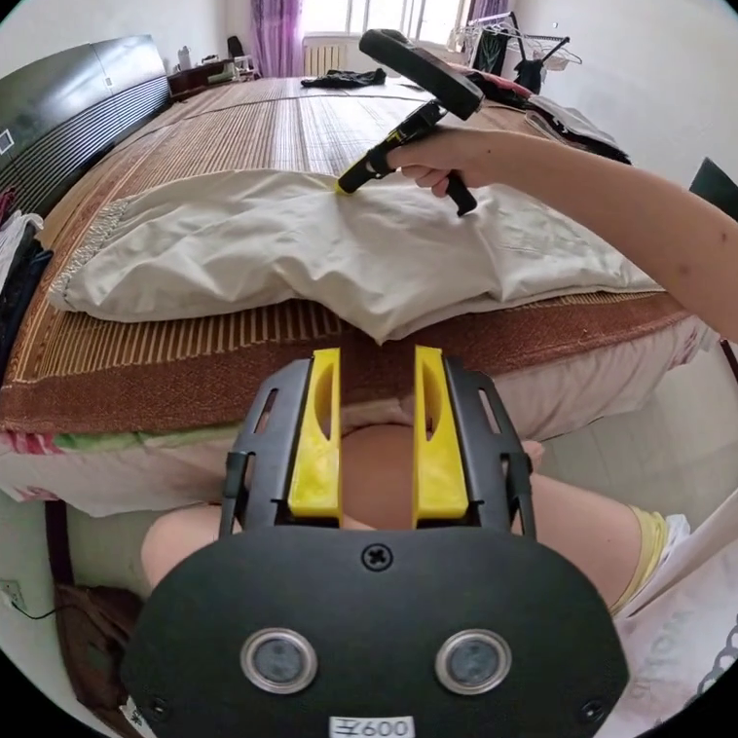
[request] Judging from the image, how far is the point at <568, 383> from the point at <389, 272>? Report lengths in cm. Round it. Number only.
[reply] 28
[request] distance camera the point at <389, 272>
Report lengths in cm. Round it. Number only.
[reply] 31
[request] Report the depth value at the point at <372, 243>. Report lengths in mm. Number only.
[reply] 337
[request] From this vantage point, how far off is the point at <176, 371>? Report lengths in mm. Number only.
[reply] 254
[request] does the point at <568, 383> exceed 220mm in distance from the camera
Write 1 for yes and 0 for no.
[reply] 1
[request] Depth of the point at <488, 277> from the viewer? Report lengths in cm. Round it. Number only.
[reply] 32
